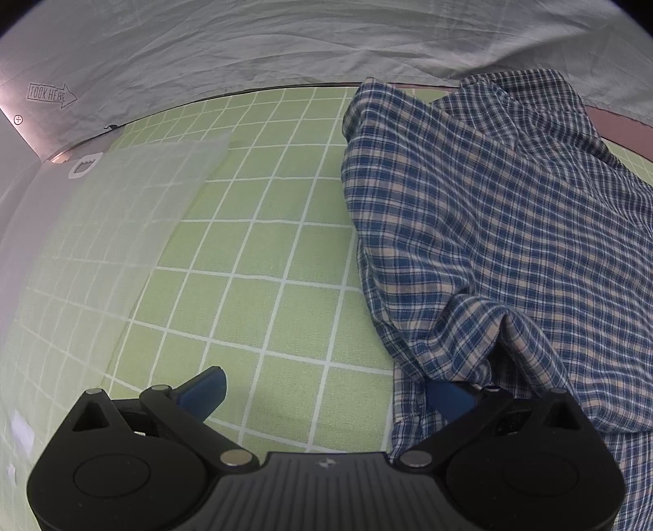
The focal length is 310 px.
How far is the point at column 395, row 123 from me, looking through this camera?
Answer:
The distance between the lens and the point at column 395, row 123 is 14.0 centimetres.
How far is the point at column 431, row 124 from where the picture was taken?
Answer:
Along the camera's viewing axis, the point at column 431, row 124 is 14.6 centimetres out.
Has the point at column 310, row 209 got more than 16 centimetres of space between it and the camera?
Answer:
Yes.
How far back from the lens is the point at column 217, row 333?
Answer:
The camera is separated from the point at column 217, row 333 by 18.0 centimetres.
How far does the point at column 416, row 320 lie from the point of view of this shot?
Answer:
From where the picture was taken, the point at column 416, row 320 is about 12.8 centimetres away.
